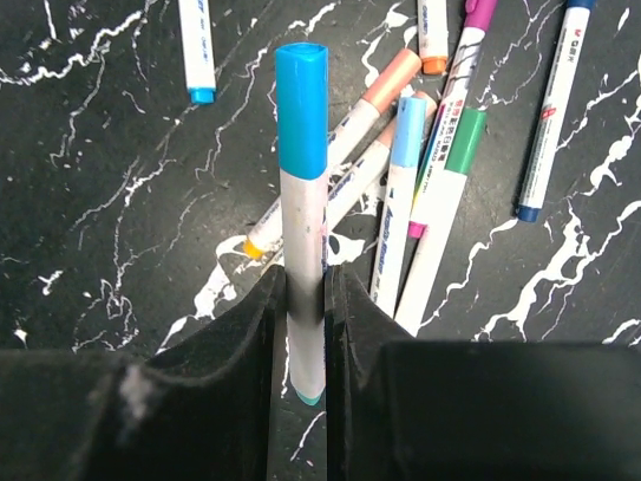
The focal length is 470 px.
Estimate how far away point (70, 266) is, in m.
0.235
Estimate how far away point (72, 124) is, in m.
0.222
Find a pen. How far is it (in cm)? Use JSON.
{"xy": [573, 41], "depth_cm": 20.9}
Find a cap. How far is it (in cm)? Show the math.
Position in the image: (300, 62)
Opposite edges: (301, 43), (301, 177)
Apparent span = 177 - 43 = 134 px
True span ≈ 3.1 cm
Distance from the camera = focal length · true span / apparent span = 470 · 3.1 / 134 = 10.9 cm
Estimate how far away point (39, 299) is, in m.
0.238
